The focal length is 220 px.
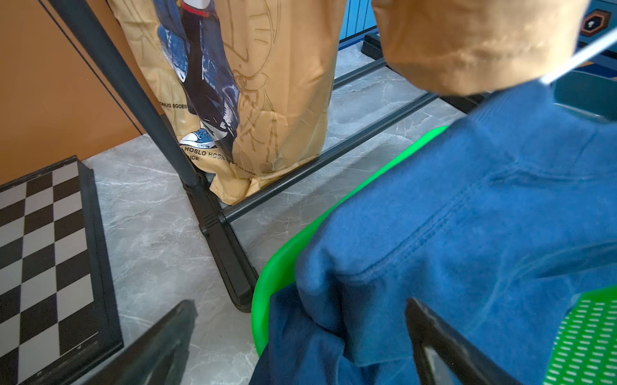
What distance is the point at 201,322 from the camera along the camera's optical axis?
269mm

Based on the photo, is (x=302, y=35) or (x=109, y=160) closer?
(x=302, y=35)

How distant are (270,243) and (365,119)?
32.0cm

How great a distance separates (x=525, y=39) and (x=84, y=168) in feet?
1.842

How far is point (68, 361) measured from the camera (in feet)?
0.729

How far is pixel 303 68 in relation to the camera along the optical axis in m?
0.176

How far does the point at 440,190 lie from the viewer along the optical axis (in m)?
0.113

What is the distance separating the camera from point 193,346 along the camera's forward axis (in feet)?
0.841

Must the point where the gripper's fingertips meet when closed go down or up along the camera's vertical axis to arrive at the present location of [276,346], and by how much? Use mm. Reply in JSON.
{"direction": "down", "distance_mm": 59}

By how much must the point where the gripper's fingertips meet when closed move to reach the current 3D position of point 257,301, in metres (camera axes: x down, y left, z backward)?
(0.044, 0.040, -0.098)

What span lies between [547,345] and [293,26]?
0.297 m

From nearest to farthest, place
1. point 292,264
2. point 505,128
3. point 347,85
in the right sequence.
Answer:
1. point 505,128
2. point 292,264
3. point 347,85

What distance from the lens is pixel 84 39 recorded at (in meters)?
0.174

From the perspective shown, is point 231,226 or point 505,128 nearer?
point 505,128

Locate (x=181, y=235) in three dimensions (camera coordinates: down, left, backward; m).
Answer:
(0.068, 0.184, -0.331)

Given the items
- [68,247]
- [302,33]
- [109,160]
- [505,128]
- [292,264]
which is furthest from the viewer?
[109,160]

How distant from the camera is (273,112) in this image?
22.0 centimetres

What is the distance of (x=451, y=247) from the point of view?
0.394 ft

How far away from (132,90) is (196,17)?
101mm

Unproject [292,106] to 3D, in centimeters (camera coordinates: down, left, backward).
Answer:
(-7.4, 1.0, -20.6)

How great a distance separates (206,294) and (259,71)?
263 mm

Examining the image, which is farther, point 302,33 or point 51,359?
point 51,359

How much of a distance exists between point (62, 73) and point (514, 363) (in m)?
0.641

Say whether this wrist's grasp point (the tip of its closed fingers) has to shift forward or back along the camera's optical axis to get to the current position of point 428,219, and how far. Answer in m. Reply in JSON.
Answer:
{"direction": "forward", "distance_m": 0.018}

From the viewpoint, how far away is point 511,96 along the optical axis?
0.107 metres

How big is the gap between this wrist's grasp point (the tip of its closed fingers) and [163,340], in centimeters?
5.2

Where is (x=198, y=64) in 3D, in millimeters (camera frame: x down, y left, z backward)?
(-149, 132, -277)
